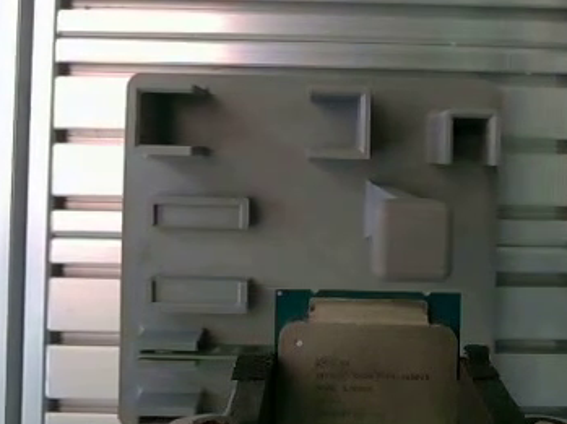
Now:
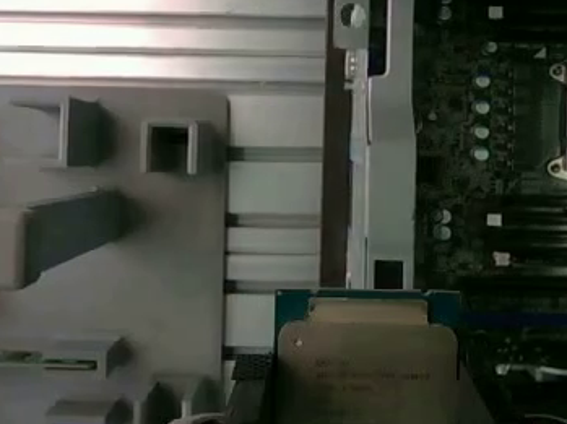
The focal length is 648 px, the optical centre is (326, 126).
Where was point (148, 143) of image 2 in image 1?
[449, 134]
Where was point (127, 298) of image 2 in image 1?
[401, 291]
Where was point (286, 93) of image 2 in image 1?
[553, 84]
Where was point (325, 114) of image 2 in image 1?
out of view
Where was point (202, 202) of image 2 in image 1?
[473, 194]
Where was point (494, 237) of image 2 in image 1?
out of view
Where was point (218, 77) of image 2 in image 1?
[485, 68]
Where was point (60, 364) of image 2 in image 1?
hidden
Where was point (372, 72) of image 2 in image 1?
out of view
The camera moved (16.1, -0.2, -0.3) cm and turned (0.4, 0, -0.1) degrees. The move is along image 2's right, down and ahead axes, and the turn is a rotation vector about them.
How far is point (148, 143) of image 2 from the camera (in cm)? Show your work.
In image 1: (449, 134)
Lens distortion: small
With the camera's turn undone = (449, 134) rotated by (-0.4, 0, 0.1) degrees = (449, 139)
Parallax in x = 449 − 148 = 301 px
Pixels from centre = 449 − 326 = 123 px
Depth = (focal length × move right − pixels from centre × move ahead) / parallax = (648 × 16.1 − 123 × (-0.3)) / 301 = (10432.8 − (-36.9)) / 301 = 10469.7 / 301 = 34.8 cm
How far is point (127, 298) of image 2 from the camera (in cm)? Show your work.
In image 1: (401, 291)
Lens distortion: small
With the camera's turn undone = (401, 291) rotated by (-0.4, 0, 0.1) degrees = (401, 296)
Parallax in x = 401 − 127 = 274 px
Pixels from centre = 401 − 326 = 75 px
Depth = (focal length × move right − pixels from centre × move ahead) / parallax = (648 × 16.1 − 75 × (-0.3)) / 274 = (10432.8 − (-22.5)) / 274 = 10455.3 / 274 = 38.2 cm
